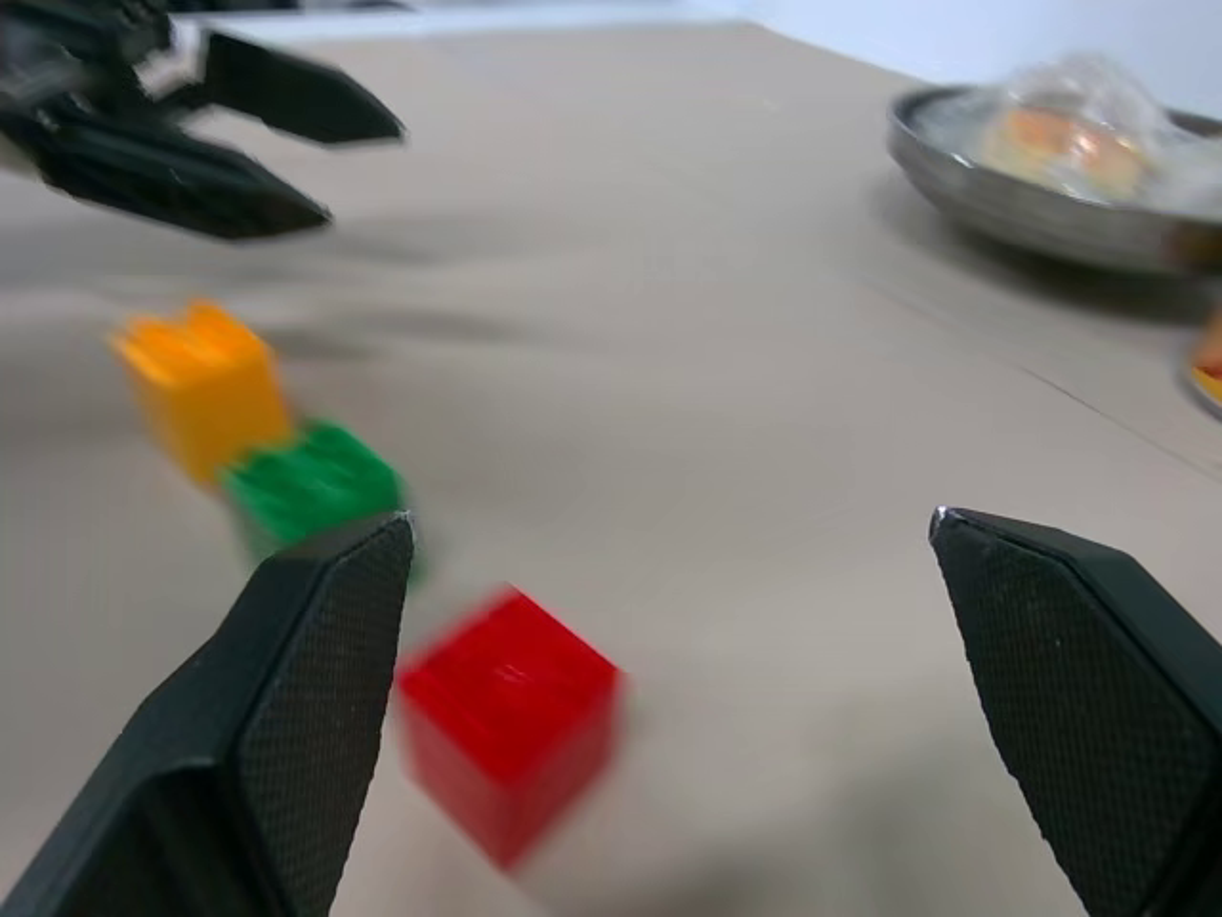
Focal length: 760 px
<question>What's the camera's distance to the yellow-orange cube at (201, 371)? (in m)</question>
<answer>0.191m</answer>
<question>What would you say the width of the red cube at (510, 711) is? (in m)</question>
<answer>0.042m</answer>
